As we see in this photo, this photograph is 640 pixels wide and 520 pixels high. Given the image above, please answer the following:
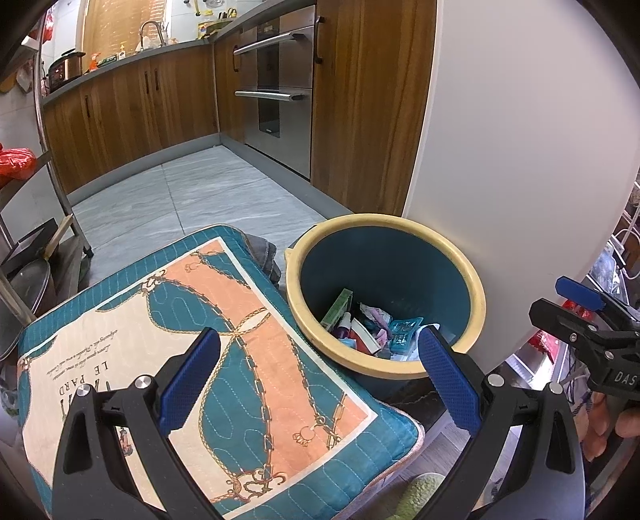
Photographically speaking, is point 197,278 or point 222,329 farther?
point 197,278

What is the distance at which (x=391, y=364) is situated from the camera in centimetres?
20.2

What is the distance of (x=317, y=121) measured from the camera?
2.060 feet

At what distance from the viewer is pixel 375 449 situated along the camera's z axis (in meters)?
0.166

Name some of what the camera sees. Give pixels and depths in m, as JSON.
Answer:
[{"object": "oven", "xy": [279, 88], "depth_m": 0.689}]

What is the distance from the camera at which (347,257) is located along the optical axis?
1.311 ft

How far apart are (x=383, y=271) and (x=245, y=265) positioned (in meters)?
0.237

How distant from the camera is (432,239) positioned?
348mm

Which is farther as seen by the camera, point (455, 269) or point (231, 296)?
point (455, 269)

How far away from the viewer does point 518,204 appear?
0.744 ft

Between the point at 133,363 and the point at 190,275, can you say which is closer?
the point at 133,363

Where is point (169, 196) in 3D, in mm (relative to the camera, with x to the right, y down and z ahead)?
(-676, -303, 953)

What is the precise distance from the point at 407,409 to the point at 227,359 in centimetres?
35.7

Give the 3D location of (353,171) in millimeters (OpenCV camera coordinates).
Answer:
(94, -238, 610)

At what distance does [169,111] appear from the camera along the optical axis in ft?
3.584

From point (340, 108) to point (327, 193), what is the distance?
0.905 ft

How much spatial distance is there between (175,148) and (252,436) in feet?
5.426

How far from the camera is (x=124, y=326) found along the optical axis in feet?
0.801
